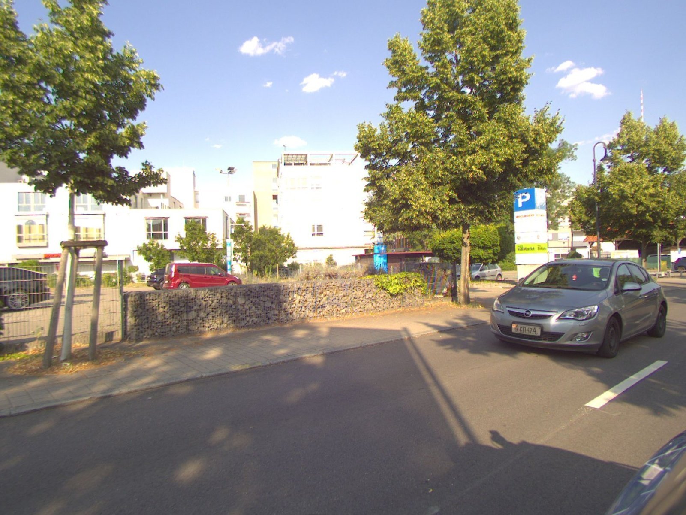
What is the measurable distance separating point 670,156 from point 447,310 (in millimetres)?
18324

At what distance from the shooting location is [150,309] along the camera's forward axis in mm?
7101

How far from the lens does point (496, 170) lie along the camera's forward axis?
1091 centimetres

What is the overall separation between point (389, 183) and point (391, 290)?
2.69 meters

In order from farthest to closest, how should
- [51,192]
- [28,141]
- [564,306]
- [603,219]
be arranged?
[603,219] → [564,306] → [51,192] → [28,141]

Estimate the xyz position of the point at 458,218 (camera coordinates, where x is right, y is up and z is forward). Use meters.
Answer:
(3.07, 1.01, 11.56)

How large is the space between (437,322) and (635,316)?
3.47 metres

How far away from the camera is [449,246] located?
24.4 meters

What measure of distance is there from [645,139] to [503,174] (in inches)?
558

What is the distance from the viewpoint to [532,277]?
318 inches

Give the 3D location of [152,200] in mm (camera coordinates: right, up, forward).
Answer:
(-27933, 8008, 60583)

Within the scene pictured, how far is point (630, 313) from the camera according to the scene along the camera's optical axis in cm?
693

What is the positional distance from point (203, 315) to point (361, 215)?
7199 millimetres

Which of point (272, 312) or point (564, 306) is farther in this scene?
point (272, 312)

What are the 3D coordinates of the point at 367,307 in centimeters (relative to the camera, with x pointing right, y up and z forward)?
(60, -121, 1076)

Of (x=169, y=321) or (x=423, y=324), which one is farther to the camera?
(x=423, y=324)

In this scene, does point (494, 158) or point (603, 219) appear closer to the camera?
point (494, 158)

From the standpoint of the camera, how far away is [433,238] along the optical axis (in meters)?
25.5

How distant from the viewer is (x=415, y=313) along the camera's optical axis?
34.6 feet

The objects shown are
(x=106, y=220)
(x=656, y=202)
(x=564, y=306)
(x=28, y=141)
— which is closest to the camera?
(x=28, y=141)

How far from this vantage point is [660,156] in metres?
23.1

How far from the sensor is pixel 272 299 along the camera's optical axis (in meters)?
8.83

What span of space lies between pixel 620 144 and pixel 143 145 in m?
25.7
